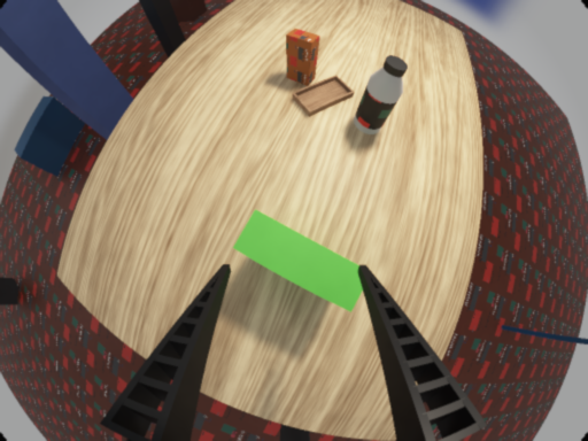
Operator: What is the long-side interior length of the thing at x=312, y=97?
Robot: 9.1 centimetres
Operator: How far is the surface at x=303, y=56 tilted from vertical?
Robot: 0 deg
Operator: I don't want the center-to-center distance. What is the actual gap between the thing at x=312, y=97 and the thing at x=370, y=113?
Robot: 3.3 centimetres
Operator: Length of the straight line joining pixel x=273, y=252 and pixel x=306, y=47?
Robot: 30.7 centimetres
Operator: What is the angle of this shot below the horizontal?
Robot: 79 deg
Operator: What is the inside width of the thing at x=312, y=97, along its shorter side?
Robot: 4.5 centimetres
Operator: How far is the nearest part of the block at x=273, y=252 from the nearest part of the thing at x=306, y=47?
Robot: 26.8 centimetres
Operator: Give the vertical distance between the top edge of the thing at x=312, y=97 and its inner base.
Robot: 1.0 centimetres
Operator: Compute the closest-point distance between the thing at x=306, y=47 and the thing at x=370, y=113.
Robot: 10.1 centimetres
